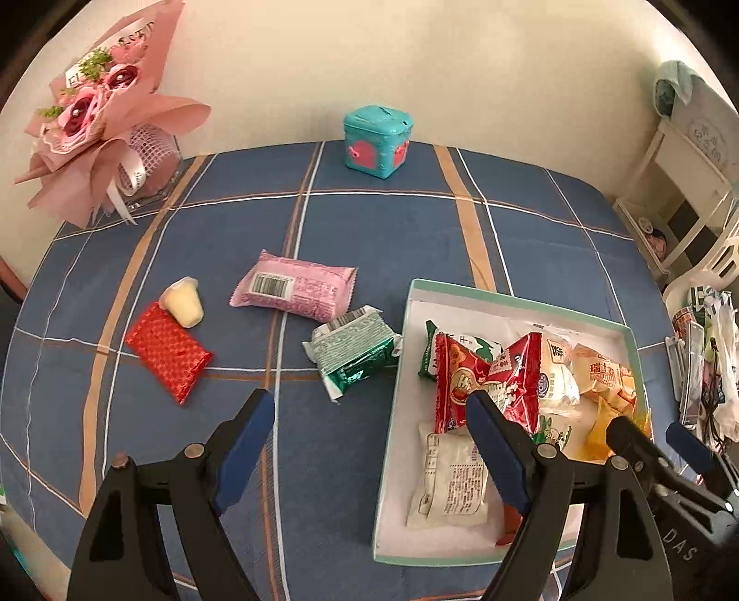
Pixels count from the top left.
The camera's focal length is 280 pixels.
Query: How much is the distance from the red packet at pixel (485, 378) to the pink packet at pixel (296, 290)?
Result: About 16.4 cm apart.
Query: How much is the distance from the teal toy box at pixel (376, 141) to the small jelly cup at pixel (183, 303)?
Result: About 29.2 cm apart.
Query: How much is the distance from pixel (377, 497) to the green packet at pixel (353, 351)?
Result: About 11.6 cm apart.
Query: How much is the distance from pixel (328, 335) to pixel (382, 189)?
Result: About 22.7 cm apart.
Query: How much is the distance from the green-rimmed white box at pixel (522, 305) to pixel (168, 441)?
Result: About 35.7 cm apart.
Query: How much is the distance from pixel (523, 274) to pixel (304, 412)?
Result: About 27.8 cm apart.
